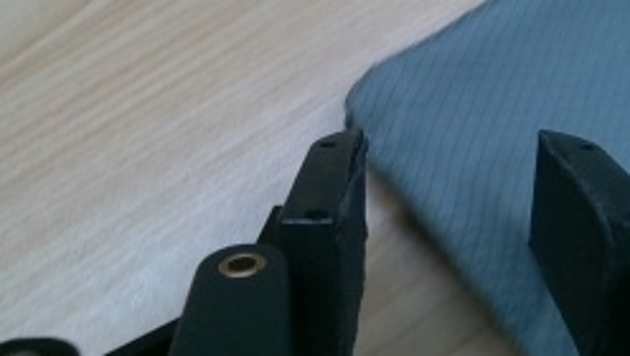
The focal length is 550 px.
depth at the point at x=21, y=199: 13.4cm
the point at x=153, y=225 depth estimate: 12.8cm
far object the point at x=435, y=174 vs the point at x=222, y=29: the point at x=222, y=29
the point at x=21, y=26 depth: 15.3cm
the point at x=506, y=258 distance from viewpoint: 9.6cm
